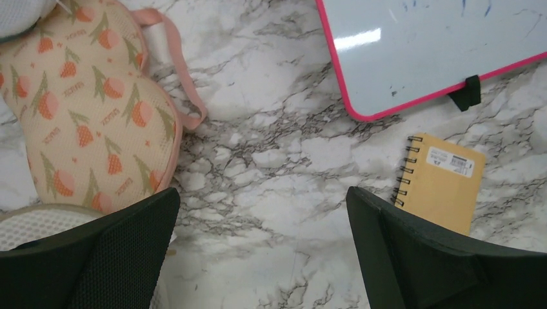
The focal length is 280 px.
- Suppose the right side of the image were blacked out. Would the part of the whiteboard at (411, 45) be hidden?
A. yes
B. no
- A
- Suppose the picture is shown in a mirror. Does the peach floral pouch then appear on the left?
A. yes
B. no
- B
